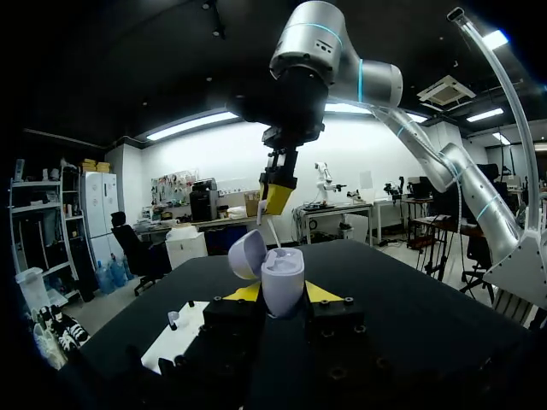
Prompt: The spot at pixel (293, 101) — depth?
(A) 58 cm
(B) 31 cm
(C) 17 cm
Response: C

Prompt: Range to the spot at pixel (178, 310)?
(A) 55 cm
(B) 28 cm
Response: B

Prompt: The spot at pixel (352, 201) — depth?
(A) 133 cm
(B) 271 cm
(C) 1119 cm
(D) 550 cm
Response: B

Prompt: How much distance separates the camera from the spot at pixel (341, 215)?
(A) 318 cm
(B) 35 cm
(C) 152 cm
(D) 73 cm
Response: A

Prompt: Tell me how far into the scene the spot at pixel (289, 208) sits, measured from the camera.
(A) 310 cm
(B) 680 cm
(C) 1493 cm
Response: A

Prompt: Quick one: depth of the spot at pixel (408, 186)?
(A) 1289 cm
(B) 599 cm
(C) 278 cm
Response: C

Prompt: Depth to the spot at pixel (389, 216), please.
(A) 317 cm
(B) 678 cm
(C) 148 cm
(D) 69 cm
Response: A

